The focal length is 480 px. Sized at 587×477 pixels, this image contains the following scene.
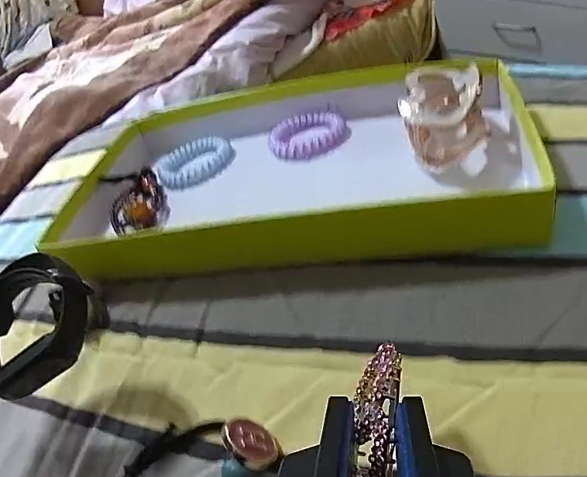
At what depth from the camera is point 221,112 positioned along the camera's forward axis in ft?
1.13

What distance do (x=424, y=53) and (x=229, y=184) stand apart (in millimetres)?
867

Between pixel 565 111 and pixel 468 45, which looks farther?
pixel 468 45

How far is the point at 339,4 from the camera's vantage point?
0.95 m

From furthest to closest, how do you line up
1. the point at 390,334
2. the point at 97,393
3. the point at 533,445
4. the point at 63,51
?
1. the point at 63,51
2. the point at 97,393
3. the point at 390,334
4. the point at 533,445

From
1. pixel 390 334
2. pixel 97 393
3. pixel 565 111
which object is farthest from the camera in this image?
pixel 565 111

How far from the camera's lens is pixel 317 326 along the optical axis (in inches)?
7.68

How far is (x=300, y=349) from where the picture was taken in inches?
7.40

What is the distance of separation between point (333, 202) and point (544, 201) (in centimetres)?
11.3

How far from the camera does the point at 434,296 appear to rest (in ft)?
0.62

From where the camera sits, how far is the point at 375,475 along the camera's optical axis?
108 mm

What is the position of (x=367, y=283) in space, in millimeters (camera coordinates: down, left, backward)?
(19, -32, -206)

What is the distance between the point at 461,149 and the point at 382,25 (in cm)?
81.5

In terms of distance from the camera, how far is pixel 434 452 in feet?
0.27

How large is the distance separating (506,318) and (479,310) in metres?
0.01

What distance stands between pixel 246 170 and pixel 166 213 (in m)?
0.06

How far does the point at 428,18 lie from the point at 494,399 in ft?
3.35

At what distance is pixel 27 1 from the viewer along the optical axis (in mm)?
2184

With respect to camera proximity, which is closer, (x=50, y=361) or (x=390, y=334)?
(x=50, y=361)

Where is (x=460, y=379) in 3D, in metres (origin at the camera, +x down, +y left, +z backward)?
(0.050, -0.059, -0.156)

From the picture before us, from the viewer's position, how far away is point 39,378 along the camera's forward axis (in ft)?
0.52

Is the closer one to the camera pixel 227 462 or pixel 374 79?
pixel 227 462

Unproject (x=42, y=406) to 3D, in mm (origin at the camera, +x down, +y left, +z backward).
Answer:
(79, 130, -206)
